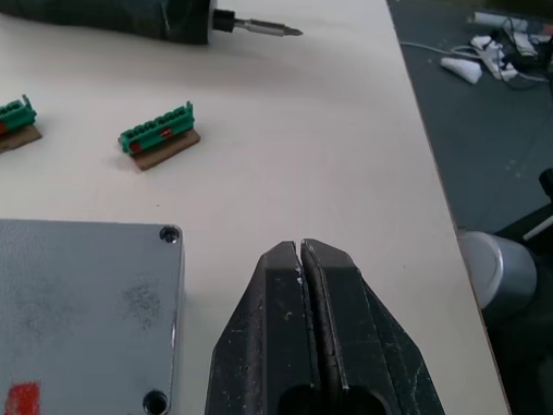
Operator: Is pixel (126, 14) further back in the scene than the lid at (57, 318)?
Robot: Yes.
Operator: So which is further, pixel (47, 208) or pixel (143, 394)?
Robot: Pixel (47, 208).
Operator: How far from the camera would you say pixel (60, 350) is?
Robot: 12.5 cm.
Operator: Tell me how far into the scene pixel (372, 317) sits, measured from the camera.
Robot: 6.8 cm.
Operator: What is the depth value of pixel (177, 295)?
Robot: 14.1 cm.
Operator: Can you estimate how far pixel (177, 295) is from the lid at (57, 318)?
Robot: 3.8 cm.
